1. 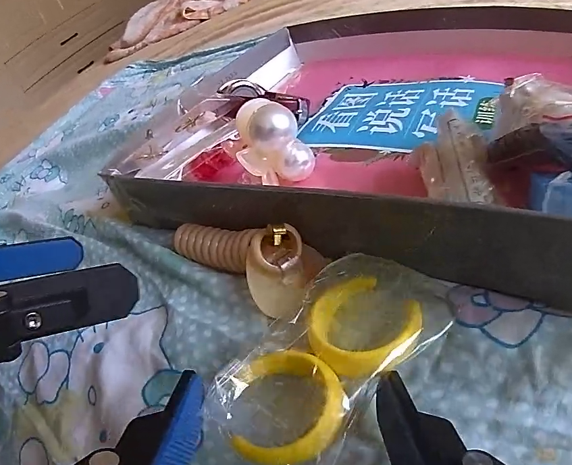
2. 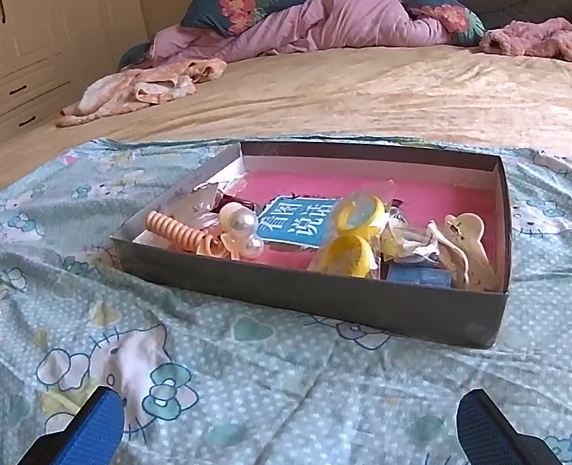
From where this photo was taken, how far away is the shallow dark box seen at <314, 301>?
26.2 cm
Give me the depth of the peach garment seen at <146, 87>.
110.6 cm
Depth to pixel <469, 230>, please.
26.1 cm
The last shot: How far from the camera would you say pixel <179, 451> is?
19.8 cm
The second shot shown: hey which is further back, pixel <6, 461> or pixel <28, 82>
Pixel <28, 82>
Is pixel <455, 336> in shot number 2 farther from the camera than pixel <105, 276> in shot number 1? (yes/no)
Yes
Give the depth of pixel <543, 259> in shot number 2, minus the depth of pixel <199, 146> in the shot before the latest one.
4.7 cm
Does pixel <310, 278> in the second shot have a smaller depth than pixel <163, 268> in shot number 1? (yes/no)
No
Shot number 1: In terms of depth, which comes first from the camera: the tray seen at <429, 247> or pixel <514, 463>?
Pixel <514, 463>
